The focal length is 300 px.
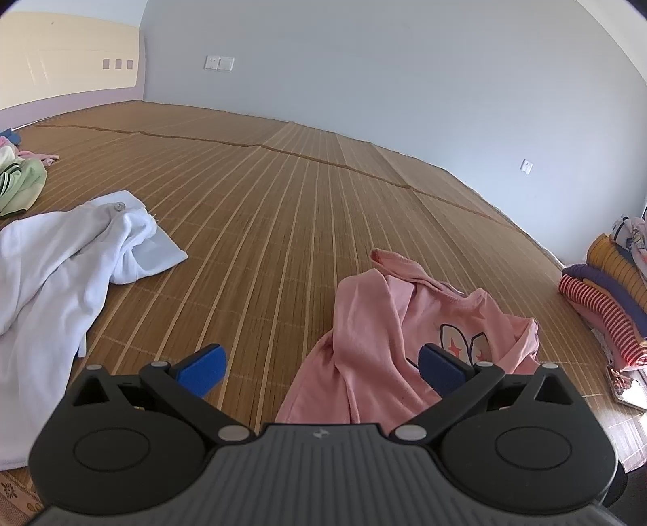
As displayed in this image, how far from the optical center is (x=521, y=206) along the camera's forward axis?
1.75m

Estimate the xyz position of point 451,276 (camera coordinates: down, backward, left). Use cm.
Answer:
(0.7, -40.5, -18.2)

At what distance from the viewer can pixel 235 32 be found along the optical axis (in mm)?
1273

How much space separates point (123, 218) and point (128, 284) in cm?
5.9

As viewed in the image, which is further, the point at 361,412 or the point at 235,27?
the point at 235,27

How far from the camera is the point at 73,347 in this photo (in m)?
0.15

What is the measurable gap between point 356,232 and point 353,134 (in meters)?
1.36

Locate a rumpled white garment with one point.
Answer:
(61, 275)

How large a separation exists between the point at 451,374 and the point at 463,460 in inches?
2.22

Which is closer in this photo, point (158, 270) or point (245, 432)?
point (245, 432)

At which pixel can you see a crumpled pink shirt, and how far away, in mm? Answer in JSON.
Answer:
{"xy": [388, 324], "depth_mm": 248}

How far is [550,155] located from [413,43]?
1.19m

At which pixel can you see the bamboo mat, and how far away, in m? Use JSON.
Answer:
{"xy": [263, 211], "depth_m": 0.418}

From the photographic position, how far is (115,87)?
3.586ft

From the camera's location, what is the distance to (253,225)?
0.37 m

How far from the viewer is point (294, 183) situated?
21.95 inches

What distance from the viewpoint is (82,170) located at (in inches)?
15.86

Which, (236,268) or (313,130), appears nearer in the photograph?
(236,268)

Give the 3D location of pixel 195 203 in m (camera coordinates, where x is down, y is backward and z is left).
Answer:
(-0.095, -0.387, 0.177)

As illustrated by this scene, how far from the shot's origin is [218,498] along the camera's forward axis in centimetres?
4.0
